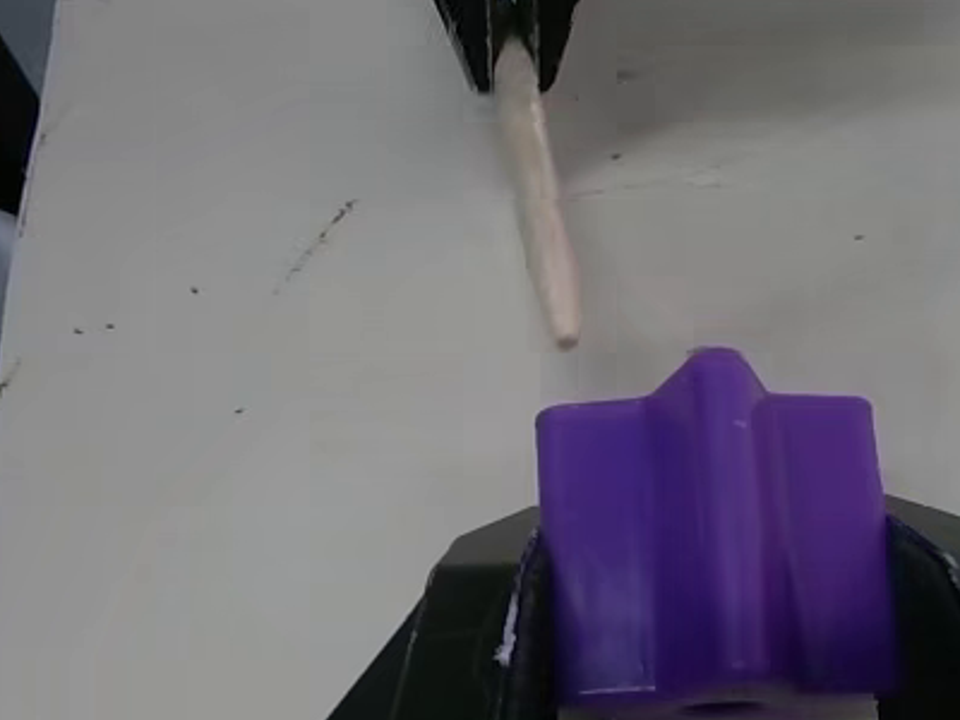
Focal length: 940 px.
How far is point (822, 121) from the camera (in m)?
0.13
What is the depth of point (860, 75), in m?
0.13
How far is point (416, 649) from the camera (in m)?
0.07
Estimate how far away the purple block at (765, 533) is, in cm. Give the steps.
Real size ~ 3.0 cm
Endpoints: (547, 551), (884, 524)
Size in pixels = sqrt((884 - 547)**2 + (551 - 524)**2) = 338 px
Distance = focal length * real size / size in pixels = 940 * 3.0 / 338 = 8.3 cm
